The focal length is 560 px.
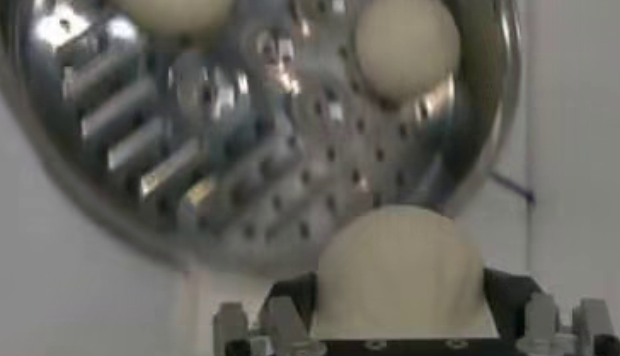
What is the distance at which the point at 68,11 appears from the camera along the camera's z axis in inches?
13.25

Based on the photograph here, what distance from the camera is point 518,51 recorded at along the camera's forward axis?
1.129 ft

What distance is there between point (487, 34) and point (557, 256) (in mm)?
290

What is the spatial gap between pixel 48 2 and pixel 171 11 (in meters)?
0.068

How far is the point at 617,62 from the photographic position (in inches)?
20.50

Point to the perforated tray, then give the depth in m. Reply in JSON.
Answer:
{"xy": [171, 157], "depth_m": 0.344}

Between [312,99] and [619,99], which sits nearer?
[312,99]

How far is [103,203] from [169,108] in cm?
7.1

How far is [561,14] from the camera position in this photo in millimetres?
599

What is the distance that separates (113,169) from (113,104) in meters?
0.038

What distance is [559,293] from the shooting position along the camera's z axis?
53.7cm

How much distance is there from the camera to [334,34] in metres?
0.386

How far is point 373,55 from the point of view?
37.2 cm

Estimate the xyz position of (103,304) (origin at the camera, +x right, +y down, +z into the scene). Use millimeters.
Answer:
(-158, 97, 459)

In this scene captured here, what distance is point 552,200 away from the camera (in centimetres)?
56.7

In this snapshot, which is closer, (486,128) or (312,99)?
(486,128)

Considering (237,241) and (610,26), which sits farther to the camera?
(610,26)

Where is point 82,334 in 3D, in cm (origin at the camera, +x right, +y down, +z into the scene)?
(-17.0, 11.8, 45.1)
